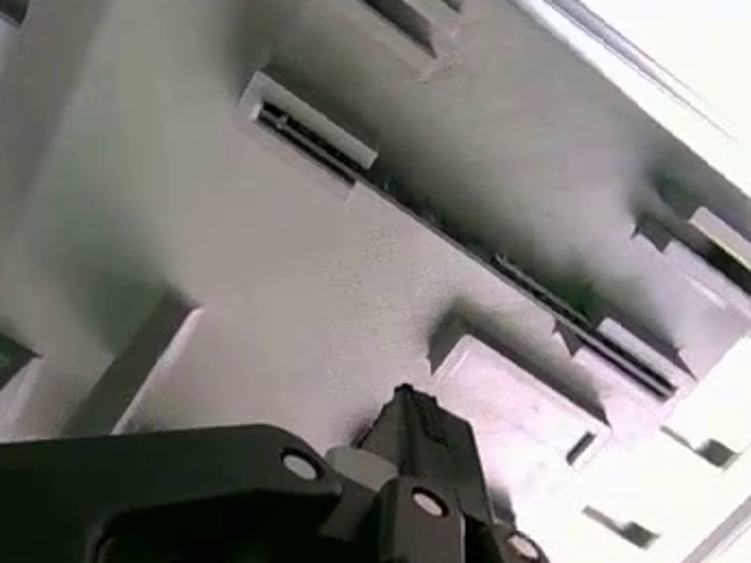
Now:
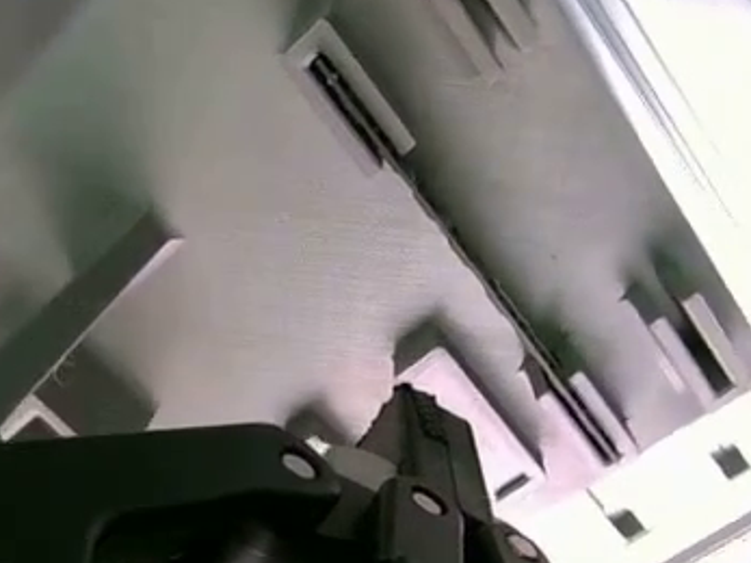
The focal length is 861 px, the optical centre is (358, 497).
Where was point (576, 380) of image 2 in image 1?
[605, 327]
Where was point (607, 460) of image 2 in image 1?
[662, 397]
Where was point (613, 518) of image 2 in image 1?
[700, 450]
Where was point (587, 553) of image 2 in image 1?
[684, 490]
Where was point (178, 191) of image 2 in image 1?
[185, 266]
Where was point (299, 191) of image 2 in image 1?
[293, 231]
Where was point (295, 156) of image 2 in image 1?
[280, 201]
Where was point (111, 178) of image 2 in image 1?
[126, 272]
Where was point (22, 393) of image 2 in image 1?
hidden
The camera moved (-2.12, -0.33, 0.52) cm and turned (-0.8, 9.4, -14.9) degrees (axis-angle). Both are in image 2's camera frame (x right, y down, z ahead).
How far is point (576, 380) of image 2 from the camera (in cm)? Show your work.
Match in image 1: (605, 327)
Lens distortion: small
With the camera's turn undone = (605, 327) rotated by (0.8, -9.4, 14.9) degrees = (495, 370)
Parallax in x = 495 - 576 = -81 px
Pixels from centre = 495 - 358 = 137 px
Depth = (focal length × move right - pixels from centre × move ahead) / parallax = (861 × (-2.12) - 137 × 0.52) / (-81) = (-1825.32 - 71.24) / (-81) = -1896.56 / (-81) = 23.4 cm
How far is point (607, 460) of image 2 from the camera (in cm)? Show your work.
Match in image 1: (662, 397)
Lens distortion: small
With the camera's turn undone = (662, 397) rotated by (0.8, -9.4, 14.9) degrees = (528, 450)
Parallax in x = 528 - 607 = -79 px
Pixels from centre = 528 - 358 = 170 px
Depth = (focal length × move right - pixels from centre × move ahead) / parallax = (861 × (-2.12) - 170 × 0.52) / (-79) = (-1825.32 - 88.4) / (-79) = -1913.72 / (-79) = 24.2 cm
